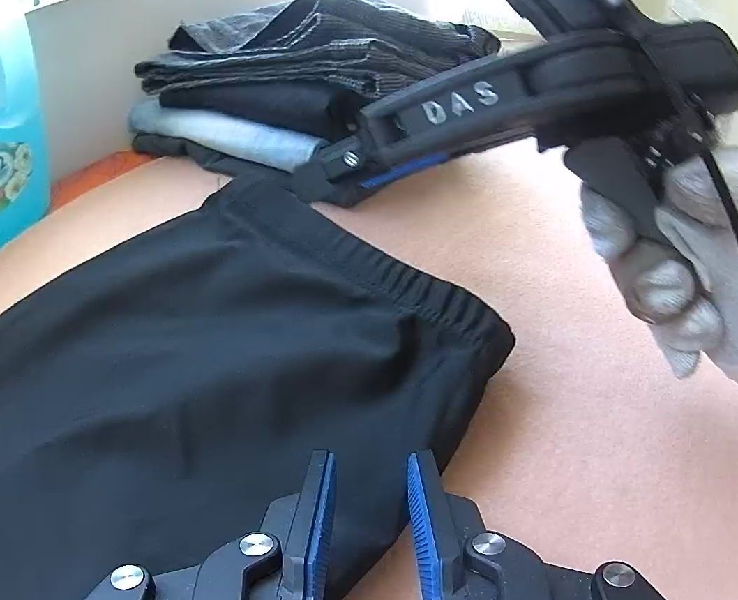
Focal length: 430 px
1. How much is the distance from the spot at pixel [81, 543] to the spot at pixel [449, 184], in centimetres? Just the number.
33.8
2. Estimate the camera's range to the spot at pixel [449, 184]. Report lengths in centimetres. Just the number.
34.1
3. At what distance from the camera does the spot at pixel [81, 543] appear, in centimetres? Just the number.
10.6
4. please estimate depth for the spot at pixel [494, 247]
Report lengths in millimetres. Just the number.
277
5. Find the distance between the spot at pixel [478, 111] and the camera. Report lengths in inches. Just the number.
4.1
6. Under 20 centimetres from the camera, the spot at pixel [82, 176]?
no
